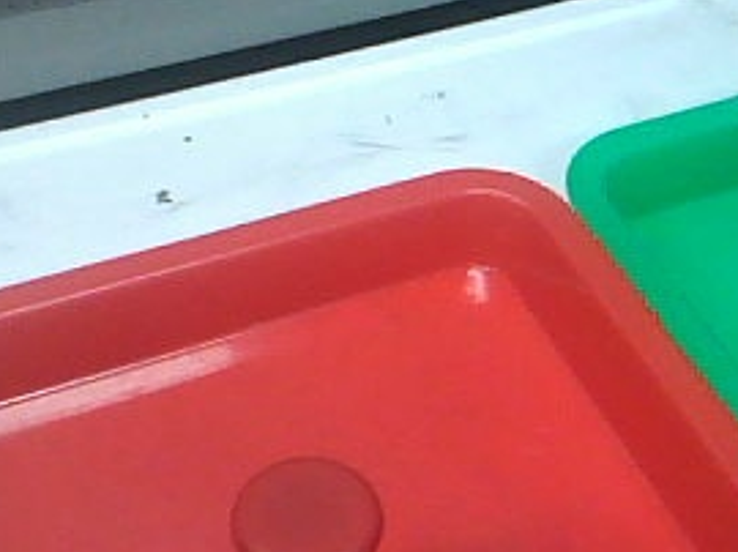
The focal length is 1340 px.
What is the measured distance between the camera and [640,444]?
435mm

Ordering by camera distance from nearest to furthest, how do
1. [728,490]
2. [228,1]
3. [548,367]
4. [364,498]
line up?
[364,498] → [728,490] → [548,367] → [228,1]

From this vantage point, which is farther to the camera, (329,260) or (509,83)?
(509,83)

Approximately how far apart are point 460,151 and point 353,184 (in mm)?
49

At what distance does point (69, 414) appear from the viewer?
1.471 feet

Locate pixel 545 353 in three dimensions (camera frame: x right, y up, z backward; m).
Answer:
(0.063, -0.028, -0.473)

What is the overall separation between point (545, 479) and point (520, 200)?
0.355ft

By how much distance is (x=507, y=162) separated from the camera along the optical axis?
0.549m

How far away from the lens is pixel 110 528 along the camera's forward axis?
1.368 feet

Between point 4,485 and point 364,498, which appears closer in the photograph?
point 364,498

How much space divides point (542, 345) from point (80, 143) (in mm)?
208

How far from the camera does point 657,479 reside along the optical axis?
1.409 feet

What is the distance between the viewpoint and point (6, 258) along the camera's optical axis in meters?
0.503

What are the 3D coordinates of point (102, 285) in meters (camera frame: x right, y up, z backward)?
(-0.088, -0.003, -0.451)

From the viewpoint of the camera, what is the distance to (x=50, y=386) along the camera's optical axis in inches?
17.89

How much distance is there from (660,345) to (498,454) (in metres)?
0.064

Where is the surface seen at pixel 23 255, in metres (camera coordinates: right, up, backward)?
(-0.128, 0.007, -0.504)

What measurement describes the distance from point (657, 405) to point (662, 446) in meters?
0.013

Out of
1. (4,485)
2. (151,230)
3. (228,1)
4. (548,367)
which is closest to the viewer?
(4,485)

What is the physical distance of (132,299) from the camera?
0.454 metres

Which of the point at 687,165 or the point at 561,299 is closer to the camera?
the point at 561,299

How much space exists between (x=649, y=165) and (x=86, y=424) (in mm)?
232

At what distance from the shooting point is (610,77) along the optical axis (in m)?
0.591
